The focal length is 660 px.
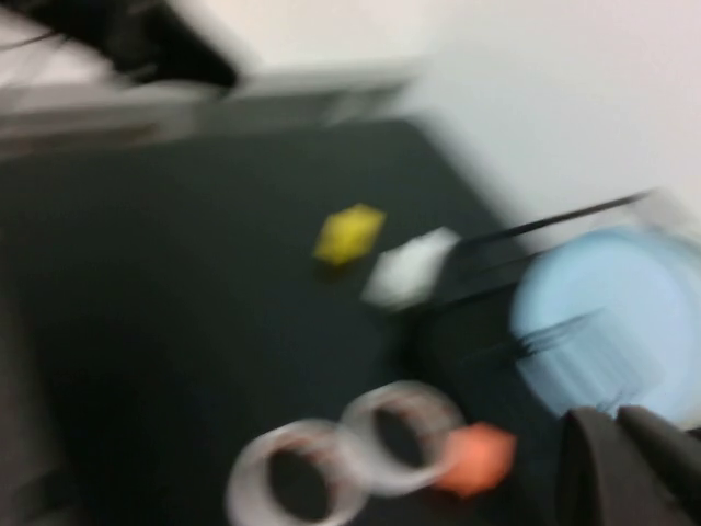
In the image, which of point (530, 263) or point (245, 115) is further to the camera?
point (245, 115)

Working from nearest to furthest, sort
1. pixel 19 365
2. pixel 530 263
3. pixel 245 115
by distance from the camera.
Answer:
pixel 19 365, pixel 530 263, pixel 245 115

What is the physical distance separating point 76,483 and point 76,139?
0.464m

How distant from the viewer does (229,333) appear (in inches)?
24.54

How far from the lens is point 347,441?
1.877ft

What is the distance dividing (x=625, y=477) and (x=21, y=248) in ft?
2.074

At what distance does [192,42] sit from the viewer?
40.9 centimetres

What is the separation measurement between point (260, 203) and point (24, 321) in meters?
0.290

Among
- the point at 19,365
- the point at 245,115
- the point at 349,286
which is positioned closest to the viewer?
the point at 19,365

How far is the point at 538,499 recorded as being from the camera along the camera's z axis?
23.39 inches

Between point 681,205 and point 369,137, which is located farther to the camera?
point 369,137

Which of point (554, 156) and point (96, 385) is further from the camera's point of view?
point (554, 156)

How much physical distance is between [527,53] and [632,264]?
0.353m

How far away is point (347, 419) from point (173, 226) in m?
0.277

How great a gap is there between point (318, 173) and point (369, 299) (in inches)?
8.15

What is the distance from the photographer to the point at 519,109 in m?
0.889

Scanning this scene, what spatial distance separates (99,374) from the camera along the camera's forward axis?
0.553m

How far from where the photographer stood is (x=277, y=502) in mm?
522

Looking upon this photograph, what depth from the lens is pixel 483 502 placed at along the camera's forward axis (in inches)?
23.09

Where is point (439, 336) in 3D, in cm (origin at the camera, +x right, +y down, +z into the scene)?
(9.7, 6.2, 69.7)

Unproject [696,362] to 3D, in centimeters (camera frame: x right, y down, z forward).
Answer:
(31.6, 7.7, 60.9)

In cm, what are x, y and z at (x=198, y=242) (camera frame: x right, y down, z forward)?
(-15.5, -3.7, 69.4)

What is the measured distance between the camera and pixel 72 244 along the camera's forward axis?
0.641 m
